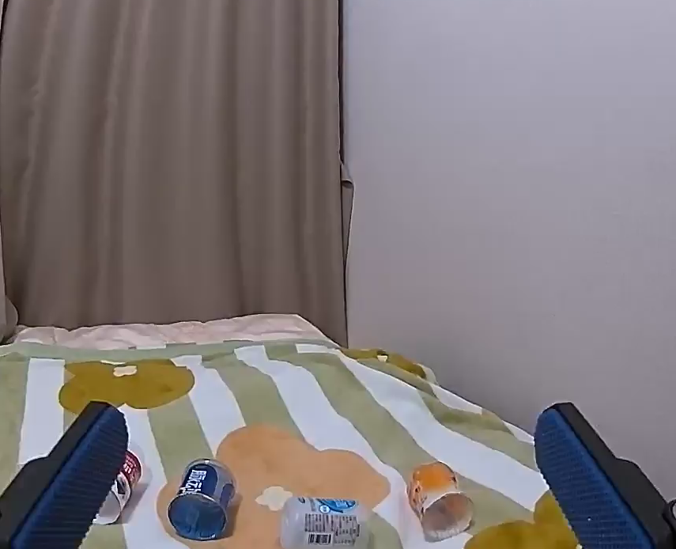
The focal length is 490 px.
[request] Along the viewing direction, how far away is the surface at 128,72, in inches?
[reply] It's about 43.3 inches away.
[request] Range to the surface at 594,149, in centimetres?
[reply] Maybe 62.4 centimetres.
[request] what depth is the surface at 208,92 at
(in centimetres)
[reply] 119.3 centimetres.
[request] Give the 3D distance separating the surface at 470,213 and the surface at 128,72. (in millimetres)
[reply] ~913 millimetres
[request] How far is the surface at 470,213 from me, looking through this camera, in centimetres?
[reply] 87.3 centimetres, roughly.
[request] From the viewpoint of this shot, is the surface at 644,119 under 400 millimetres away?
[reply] no
